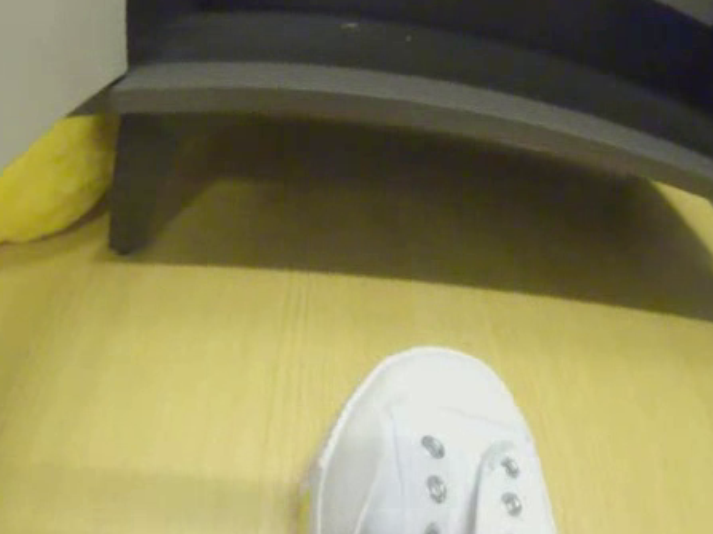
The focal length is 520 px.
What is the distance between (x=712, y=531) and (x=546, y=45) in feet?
1.53

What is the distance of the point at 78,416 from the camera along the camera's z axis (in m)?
0.20

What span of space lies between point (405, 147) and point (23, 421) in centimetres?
38.3

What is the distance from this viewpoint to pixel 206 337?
25.0 centimetres

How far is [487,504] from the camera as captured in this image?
14.5 centimetres

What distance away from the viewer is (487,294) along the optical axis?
30.6 centimetres

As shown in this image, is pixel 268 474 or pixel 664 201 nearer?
pixel 268 474

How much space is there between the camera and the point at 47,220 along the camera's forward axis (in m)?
0.28

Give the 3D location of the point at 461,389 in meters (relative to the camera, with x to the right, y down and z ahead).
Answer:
(0.040, 0.052, 0.184)

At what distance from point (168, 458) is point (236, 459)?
31 millimetres

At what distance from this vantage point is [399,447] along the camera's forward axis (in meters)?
0.15

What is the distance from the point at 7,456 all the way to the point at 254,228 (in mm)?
213

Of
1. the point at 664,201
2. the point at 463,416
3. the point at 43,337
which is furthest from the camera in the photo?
the point at 664,201

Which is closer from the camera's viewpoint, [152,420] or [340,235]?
[152,420]

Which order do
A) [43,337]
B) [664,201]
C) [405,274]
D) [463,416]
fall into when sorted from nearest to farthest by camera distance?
[463,416]
[43,337]
[405,274]
[664,201]

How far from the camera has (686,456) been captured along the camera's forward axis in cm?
22.6

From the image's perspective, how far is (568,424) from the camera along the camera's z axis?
9.21 inches

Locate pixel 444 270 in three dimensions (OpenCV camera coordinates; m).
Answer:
(0.055, 0.001, 0.319)

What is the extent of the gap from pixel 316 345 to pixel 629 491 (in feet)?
0.60

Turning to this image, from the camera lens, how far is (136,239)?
295mm

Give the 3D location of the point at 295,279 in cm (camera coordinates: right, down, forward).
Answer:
(-3.5, 0.8, 29.4)

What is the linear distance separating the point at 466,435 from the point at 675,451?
15.9 cm
